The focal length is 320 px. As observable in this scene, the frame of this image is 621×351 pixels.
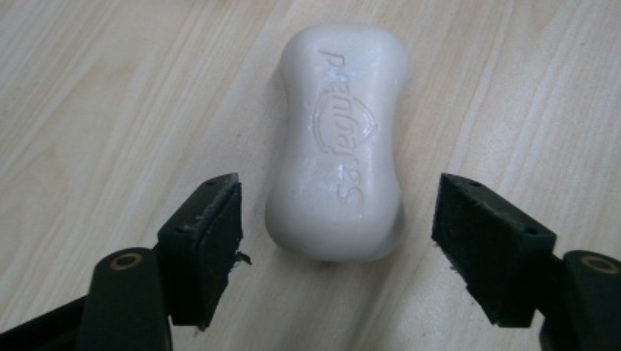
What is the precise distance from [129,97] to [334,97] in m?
0.104

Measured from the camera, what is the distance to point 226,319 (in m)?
0.131

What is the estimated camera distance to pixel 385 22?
0.150m

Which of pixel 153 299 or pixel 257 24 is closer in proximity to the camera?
pixel 153 299

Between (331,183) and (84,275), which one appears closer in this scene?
(331,183)

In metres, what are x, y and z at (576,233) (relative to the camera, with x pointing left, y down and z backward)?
(-0.108, 0.023, -0.128)

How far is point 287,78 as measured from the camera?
124 mm

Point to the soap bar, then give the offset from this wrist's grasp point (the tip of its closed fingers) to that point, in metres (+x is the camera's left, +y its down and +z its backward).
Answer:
(337, 138), offset (0.000, -0.020, 0.003)

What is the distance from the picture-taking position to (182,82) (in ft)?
0.498

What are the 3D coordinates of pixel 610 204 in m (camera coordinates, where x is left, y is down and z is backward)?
(-0.122, 0.012, -0.129)

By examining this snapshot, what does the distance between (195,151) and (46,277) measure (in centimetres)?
8.6

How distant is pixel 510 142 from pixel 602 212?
0.045 metres

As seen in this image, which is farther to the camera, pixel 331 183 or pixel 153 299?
pixel 331 183

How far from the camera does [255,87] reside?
0.149 metres

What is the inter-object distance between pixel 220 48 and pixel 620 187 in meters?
0.185

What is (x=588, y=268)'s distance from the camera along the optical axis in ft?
0.200

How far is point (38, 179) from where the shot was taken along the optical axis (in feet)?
0.485

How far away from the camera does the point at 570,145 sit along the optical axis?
0.134 m
